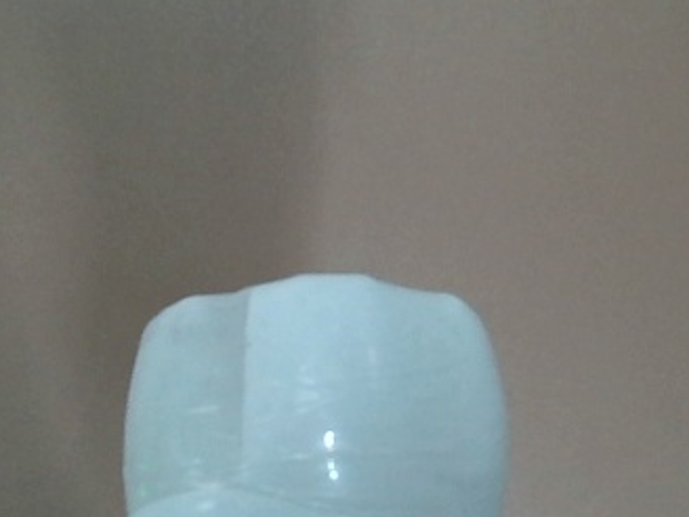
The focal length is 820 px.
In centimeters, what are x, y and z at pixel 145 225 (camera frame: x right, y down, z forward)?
(-7.1, -1.1, 29.8)

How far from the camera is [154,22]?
286mm

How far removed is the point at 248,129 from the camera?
295 mm

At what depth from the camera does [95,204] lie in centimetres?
29.5

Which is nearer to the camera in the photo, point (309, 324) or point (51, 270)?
point (309, 324)

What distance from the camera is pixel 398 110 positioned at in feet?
0.975

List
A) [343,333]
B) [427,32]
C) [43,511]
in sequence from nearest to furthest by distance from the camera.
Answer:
[343,333]
[427,32]
[43,511]

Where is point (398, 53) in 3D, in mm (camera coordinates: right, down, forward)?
(19, -72, 294)

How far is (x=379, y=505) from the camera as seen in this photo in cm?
12.0

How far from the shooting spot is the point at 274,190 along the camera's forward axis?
0.981ft

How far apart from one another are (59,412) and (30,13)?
0.142m

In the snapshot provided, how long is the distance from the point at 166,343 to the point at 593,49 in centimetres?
22.1

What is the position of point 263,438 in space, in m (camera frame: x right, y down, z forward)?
(-0.012, 0.028, 0.125)

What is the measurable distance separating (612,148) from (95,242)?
0.636 feet

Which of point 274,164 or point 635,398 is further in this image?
point 635,398

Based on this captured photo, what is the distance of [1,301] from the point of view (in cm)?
29.9

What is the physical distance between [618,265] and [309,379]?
0.219 meters

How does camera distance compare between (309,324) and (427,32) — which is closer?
(309,324)

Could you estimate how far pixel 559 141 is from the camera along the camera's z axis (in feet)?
0.996

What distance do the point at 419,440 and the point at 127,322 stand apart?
20.0 cm

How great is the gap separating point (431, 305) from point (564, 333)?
7.57 inches

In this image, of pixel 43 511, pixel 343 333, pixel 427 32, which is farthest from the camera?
pixel 43 511

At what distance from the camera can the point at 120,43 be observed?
286 mm
